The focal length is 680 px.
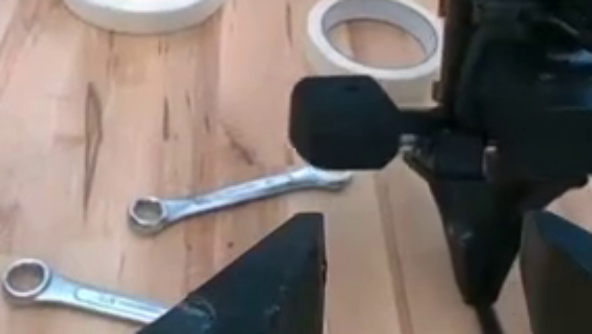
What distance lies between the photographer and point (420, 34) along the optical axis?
0.466 m

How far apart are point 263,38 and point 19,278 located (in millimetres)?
219

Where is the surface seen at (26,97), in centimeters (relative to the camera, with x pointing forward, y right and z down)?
(40.3, -15.3, -4.1)

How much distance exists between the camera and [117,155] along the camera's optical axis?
1.245 ft

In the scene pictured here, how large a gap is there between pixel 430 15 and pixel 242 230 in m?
0.217

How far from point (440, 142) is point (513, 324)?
106mm

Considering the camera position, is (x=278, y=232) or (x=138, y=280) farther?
(x=138, y=280)

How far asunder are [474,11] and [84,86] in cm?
24.7

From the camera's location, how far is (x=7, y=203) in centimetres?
35.2

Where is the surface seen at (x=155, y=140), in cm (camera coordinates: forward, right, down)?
(38.9, -7.7, -1.5)

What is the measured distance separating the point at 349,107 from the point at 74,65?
214 millimetres

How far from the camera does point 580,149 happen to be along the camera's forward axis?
24.8cm

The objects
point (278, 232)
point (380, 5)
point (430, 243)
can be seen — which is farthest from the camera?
point (380, 5)

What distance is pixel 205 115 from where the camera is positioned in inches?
15.95

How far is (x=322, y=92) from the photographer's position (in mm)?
288

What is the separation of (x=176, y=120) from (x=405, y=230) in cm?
14.8

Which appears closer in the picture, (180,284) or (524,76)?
(524,76)

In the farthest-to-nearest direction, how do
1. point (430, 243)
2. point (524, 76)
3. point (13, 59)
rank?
point (13, 59) → point (430, 243) → point (524, 76)

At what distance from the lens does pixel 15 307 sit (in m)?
0.315

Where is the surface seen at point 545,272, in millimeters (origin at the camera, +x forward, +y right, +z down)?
(93, 35, 15)

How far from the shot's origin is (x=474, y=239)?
1.021 ft

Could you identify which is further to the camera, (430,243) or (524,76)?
(430,243)

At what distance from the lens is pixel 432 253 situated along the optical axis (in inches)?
13.83
